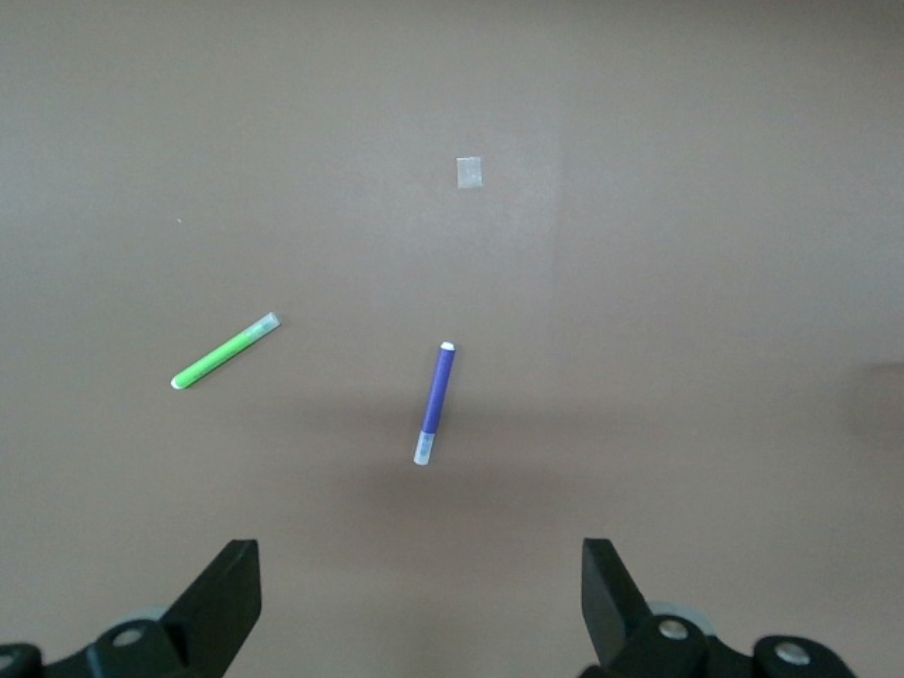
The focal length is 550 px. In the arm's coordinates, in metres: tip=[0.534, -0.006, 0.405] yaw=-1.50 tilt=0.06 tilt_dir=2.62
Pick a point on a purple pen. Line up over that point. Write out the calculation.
Purple pen: pixel (447, 349)
Spot straight below the gripper: (460, 350)
Error right in the image ≈ -0.013 m
Error up in the image ≈ 0.001 m
Image right, in the arm's axes = (cos(yaw), sin(yaw)) = (cos(-1.50), sin(-1.50)) = (0.071, -0.997)
Image up, in the arm's axes = (-sin(yaw), cos(yaw)) = (0.997, 0.071)
Move = error right × image right + error up × image up = -0.013 × (0.071, -0.997) + 0.001 × (0.997, 0.071) = (0.000, 0.013) m
Target = tip + move = (0.534, -0.006) + (0.000, 0.013) = (0.534, 0.007) m
Length of the move = √(0.000² + 0.013²) = 0.013 m
Lined up before the move (within 0.02 m)? 0.013 < 0.02, so yes
